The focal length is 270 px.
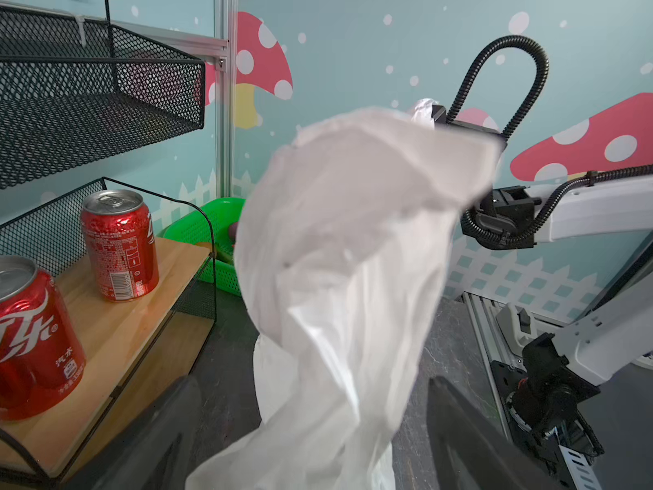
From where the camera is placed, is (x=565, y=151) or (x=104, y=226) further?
(x=565, y=151)

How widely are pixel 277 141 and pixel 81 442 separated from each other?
0.636m

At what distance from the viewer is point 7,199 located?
319 mm

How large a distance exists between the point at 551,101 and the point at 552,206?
0.349 metres

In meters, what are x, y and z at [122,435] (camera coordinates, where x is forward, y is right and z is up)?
(0.069, -0.053, -0.046)

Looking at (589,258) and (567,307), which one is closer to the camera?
(589,258)

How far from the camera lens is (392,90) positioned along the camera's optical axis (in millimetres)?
595

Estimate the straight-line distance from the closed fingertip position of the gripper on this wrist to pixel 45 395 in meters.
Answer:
0.256

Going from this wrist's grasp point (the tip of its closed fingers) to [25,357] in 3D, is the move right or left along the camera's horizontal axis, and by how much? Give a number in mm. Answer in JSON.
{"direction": "left", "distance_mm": 209}

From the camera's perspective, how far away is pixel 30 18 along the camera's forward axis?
10.55 inches

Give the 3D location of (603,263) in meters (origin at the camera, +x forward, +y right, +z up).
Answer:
(0.670, 0.637, -0.038)

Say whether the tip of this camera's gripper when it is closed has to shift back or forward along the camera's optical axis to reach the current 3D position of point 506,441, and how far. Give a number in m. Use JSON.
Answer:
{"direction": "back", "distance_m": 0.027}

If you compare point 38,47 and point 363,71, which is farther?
point 363,71

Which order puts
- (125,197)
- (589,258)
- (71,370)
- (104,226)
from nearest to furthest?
(71,370) → (104,226) → (125,197) → (589,258)

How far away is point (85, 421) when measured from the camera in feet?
0.734

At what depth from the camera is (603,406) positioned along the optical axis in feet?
1.882

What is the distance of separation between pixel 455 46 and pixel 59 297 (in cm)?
69.5

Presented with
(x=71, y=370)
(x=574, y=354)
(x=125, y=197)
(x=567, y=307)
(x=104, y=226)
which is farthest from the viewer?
(x=567, y=307)

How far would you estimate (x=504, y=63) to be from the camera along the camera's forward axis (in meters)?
0.533

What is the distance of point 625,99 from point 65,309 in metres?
0.874

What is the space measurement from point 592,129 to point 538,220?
0.384 meters

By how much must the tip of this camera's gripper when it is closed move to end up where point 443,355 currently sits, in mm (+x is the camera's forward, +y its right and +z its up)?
(497, 247, -165)

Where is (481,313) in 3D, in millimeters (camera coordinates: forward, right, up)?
(728, 394, -162)

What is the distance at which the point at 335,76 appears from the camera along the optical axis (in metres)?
0.605

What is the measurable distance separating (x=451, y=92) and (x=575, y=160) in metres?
0.283

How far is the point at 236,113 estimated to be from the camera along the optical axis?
693mm

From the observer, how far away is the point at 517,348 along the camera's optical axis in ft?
2.059
